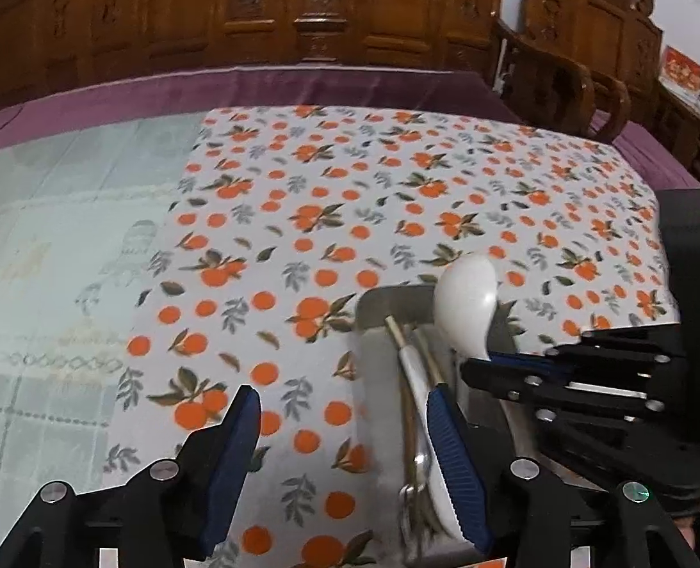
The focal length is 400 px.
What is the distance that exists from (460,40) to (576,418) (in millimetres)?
1316

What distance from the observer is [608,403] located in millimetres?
133

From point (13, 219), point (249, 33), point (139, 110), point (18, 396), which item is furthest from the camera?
point (249, 33)

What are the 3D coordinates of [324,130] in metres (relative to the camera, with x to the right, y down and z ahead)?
(-0.038, -0.235, 0.569)

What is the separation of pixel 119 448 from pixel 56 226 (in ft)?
1.072

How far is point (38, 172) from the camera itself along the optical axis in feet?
1.576

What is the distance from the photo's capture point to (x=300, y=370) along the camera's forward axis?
1.016 feet

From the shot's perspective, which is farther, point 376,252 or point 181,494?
point 376,252

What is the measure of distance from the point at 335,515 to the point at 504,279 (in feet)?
0.942

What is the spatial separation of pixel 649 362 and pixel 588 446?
0.068m

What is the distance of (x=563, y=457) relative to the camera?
0.127m

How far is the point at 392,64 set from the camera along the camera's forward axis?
1.130 m

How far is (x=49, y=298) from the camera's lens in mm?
332

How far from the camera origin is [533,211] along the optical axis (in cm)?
48.7

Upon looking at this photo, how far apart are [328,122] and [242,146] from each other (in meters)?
0.149

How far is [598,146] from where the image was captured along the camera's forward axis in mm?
693

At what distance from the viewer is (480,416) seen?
264 millimetres

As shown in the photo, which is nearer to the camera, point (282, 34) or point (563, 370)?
point (563, 370)

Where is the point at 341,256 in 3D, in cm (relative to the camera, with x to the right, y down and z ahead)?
(-0.9, -2.7, 39.5)

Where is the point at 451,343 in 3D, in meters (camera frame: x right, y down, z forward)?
(0.058, 0.034, 0.220)

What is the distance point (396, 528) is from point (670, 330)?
21.4 cm

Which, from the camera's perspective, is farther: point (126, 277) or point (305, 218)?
point (305, 218)

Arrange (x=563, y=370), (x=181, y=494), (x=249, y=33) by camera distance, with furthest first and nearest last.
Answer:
(x=249, y=33)
(x=563, y=370)
(x=181, y=494)
